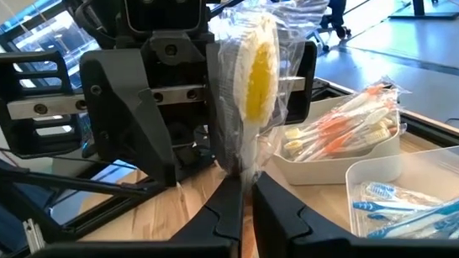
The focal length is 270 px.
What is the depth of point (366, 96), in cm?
41.6
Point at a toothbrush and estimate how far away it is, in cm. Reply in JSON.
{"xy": [255, 83], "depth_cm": 8.2}
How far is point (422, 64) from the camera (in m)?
2.086
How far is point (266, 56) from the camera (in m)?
0.079
